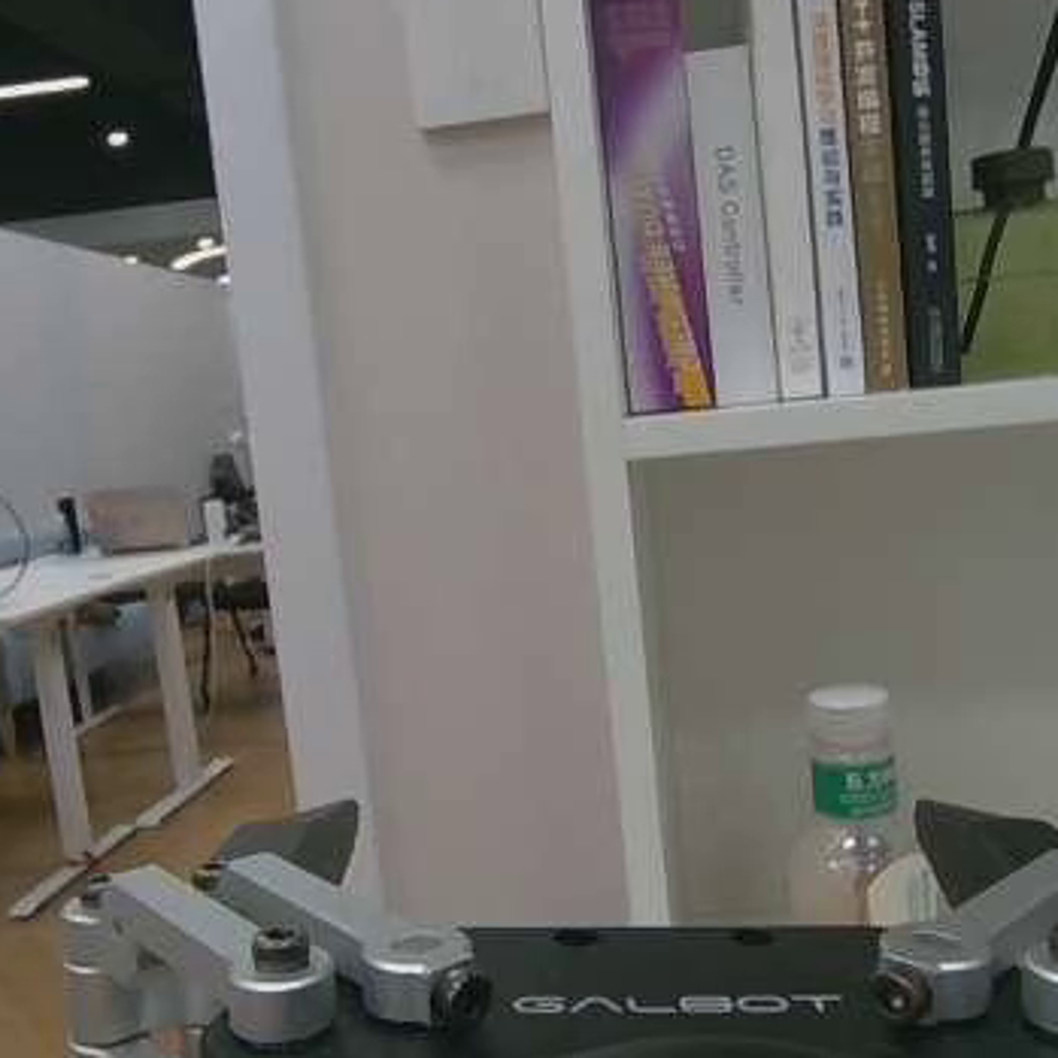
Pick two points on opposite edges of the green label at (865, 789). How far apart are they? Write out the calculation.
Actual size ≈ 3.9 cm
Endpoints: (813, 789), (895, 789)
Size in the image = 895 - 813 = 82 px
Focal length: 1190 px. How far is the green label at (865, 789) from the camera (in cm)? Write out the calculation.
Depth = focal length * actual size / size in the image = 1190 * 3.9 / 82 = 56.6 cm
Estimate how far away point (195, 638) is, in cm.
532.1
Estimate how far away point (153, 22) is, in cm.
621.0
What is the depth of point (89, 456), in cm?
569.6
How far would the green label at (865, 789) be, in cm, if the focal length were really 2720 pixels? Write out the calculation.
Depth = focal length * actual size / size in the image = 2720 * 3.9 / 82 = 129.4 cm
